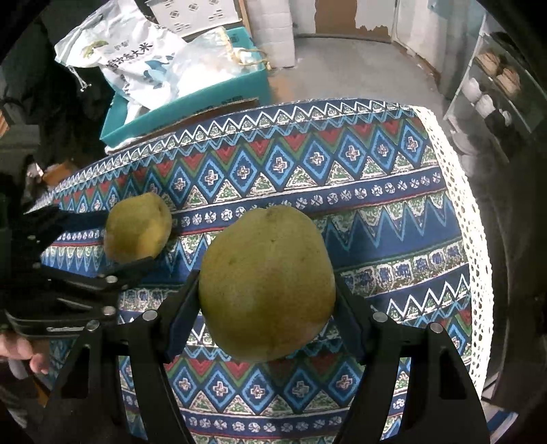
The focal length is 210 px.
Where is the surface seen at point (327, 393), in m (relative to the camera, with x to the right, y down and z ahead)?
(0.052, 0.144, 0.126)

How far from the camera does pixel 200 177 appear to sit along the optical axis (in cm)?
21.0

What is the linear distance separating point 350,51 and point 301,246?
135.9 cm

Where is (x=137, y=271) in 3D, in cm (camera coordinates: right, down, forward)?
(-9.4, 3.7, 13.3)

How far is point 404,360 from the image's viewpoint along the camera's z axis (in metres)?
0.120

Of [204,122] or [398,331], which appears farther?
[204,122]

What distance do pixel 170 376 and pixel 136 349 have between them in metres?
0.152

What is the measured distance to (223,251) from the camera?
97mm

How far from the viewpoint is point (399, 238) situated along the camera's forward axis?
0.157m

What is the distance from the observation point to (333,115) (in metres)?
0.192

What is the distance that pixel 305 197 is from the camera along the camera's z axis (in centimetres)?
19.0

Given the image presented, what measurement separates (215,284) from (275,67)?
3.544ft

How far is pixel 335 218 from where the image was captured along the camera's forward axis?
17.9 cm

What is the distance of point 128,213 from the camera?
0.508ft

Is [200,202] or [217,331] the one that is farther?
[200,202]

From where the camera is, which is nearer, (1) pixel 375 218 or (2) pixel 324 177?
(1) pixel 375 218

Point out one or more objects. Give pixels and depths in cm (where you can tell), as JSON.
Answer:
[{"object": "larger fruit", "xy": [267, 283], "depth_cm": 8.3}, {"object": "blue patterned cloth", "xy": [376, 222], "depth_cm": 16.8}, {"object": "shoe shelf", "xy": [492, 89]}, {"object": "teal box", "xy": [191, 102], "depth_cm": 30.6}]

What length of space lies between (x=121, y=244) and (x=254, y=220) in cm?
13.3
